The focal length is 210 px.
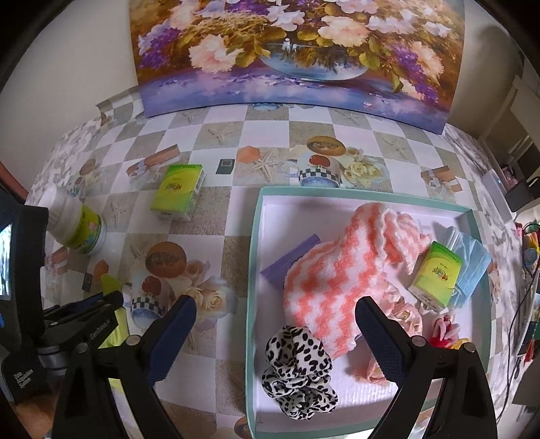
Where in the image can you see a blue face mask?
(472, 267)

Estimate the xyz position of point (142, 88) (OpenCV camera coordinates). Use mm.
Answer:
(-243, -278, 252)

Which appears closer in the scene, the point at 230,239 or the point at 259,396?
the point at 259,396

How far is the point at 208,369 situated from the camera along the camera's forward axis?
164mm

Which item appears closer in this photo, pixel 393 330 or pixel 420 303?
pixel 393 330

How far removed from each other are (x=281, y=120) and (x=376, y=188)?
170 millimetres

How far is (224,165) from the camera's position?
248 mm

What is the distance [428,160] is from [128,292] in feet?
1.540

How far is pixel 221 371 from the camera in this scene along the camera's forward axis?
0.538ft

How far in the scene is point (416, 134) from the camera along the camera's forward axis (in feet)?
0.925

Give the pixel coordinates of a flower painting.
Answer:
(296,50)

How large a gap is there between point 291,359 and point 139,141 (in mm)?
387

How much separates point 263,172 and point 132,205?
182mm

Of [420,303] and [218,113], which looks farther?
[218,113]

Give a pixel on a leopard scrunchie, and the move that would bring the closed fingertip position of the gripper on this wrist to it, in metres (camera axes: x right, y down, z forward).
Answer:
(296, 368), offset (0.014, 0.050, -0.011)

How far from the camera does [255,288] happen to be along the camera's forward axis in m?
0.190

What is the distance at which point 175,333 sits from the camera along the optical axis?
81 millimetres

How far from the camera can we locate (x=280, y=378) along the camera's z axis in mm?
125

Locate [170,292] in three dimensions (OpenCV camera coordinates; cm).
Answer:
(-10.7, 5.7, 19.2)

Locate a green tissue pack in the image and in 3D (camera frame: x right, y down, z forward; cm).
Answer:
[435,273], at (16.8, 3.7, 16.5)

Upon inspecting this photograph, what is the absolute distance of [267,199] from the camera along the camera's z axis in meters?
0.207

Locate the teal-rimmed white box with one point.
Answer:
[253, 242]
